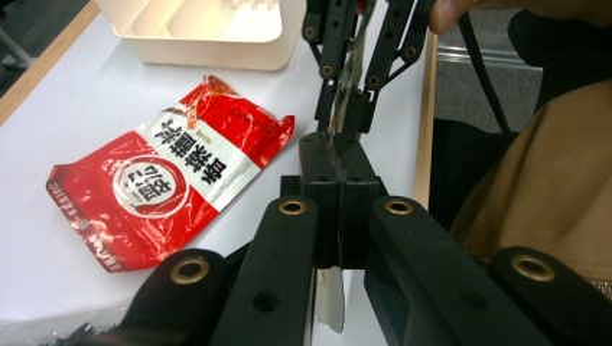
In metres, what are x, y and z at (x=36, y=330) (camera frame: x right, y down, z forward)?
(-0.223, 0.131, 0.258)

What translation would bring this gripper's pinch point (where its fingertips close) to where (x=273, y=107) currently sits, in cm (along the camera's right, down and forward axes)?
(-4.2, -7.1, 25.1)

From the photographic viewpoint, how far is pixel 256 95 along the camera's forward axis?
0.370 meters

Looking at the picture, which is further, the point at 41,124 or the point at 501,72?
the point at 501,72

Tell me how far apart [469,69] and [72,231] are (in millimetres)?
1348

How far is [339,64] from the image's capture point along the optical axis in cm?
17.0

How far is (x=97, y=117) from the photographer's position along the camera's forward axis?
1.262 feet

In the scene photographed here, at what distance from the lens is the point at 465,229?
316mm

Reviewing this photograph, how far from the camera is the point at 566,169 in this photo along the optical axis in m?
0.243

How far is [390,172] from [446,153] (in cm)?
13.8

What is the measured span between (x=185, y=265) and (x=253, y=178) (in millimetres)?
254

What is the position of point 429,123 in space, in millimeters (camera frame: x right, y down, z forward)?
(131, -53, 332)

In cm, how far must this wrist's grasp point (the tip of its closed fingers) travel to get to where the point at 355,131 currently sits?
7.3

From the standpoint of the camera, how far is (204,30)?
1.378 feet

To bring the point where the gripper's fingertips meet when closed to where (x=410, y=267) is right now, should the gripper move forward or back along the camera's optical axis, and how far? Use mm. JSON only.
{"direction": "back", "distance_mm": 49}

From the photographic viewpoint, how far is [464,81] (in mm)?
1200

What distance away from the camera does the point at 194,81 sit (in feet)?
1.297

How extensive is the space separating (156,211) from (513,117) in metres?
1.198

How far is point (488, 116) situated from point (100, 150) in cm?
118.0

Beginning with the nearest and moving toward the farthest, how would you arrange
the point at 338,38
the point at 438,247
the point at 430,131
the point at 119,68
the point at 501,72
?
the point at 438,247 → the point at 338,38 → the point at 430,131 → the point at 119,68 → the point at 501,72

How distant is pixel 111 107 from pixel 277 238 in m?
0.412

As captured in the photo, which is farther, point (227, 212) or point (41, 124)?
point (41, 124)

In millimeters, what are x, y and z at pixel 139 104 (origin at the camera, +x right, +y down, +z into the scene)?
(-207, -86, 387)

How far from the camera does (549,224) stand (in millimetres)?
223

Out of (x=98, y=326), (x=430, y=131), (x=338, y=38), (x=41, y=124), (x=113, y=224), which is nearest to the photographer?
(x=338, y=38)

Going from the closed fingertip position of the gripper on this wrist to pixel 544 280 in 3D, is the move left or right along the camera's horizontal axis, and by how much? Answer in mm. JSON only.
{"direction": "right", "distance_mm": 39}

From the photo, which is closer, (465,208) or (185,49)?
(465,208)
